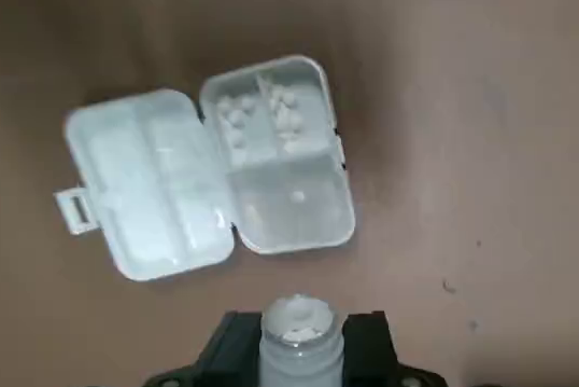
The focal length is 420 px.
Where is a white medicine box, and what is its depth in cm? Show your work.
Pixel: (171, 179)
Opposite edges: (56, 198), (342, 145)
Size in pixels = √((342 - 56)² + (198 - 145)²) = 291 px
Physical size ≈ 16.5 cm
Distance from the camera = focal length · physical size / size in pixels = 420 · 16.5 / 291 = 23.8 cm
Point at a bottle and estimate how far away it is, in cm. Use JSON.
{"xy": [300, 347], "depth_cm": 12.0}
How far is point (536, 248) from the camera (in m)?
0.270
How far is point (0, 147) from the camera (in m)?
0.270
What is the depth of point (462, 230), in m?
0.269
